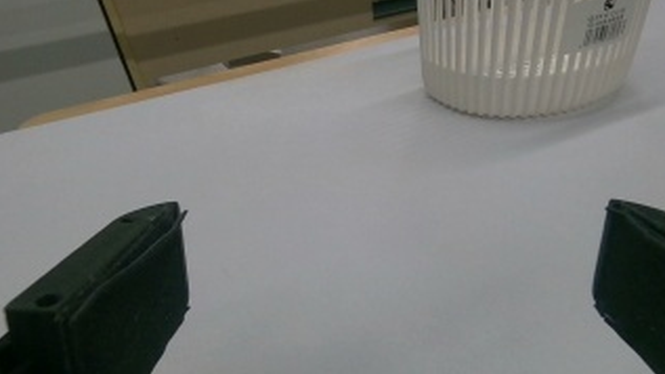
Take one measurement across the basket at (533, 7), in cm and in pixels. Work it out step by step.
True size: about 13.7 cm
Edge pixels: (420, 29), (640, 29)
Size in the image = 640 - 420 = 220 px
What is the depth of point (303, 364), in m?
0.166
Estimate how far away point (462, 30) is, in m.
0.279
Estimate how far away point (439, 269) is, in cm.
19.8
